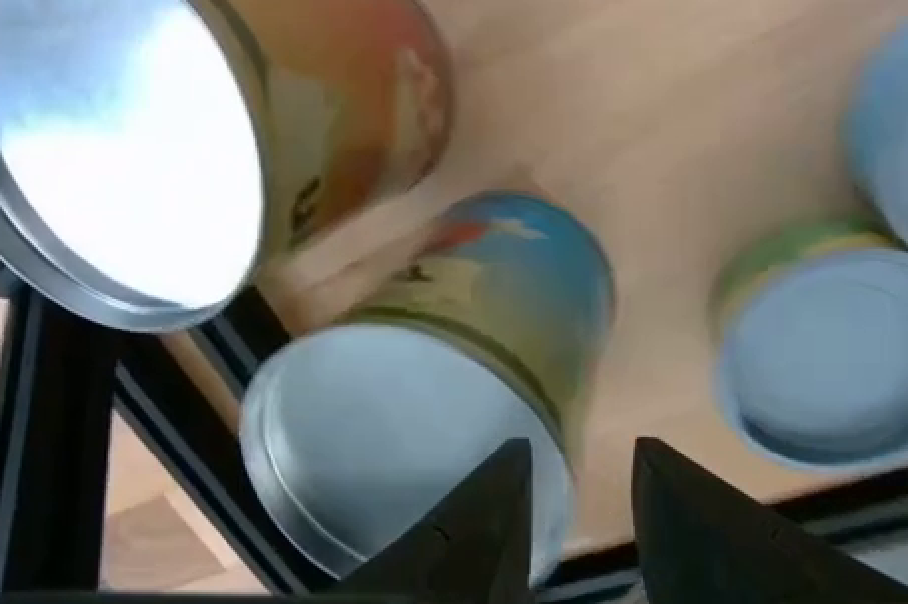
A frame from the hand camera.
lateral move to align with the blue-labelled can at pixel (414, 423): 1.1 in to the left
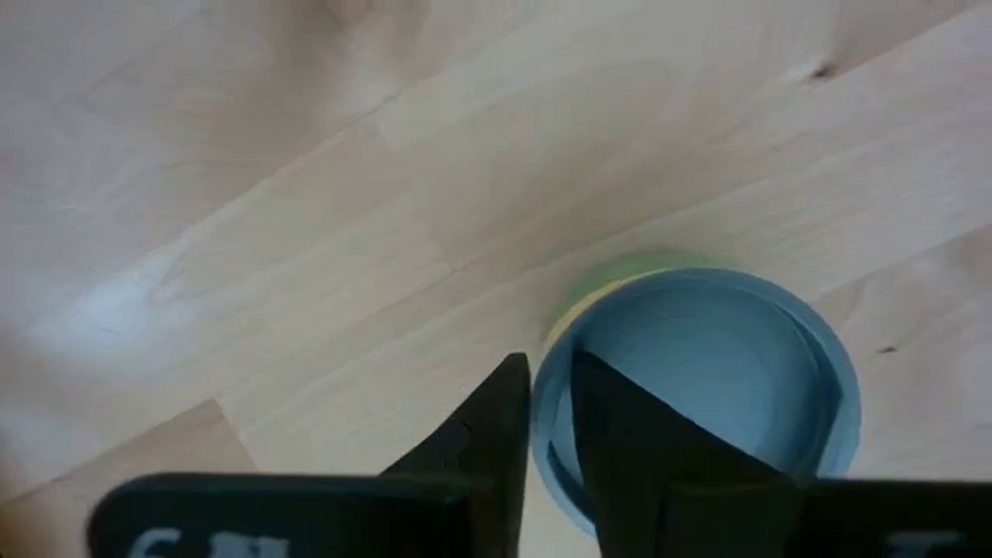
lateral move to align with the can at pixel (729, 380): 1.8 in to the right
